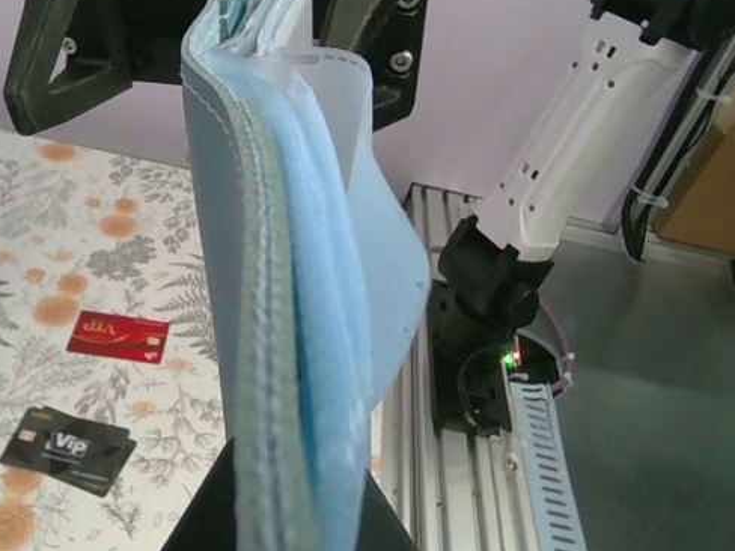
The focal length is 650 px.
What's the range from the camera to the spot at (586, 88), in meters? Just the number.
0.497

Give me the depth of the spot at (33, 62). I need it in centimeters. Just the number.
16.2

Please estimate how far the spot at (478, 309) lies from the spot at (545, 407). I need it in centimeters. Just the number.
13.5

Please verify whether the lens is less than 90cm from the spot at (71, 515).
Yes.

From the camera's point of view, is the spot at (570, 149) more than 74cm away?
No.

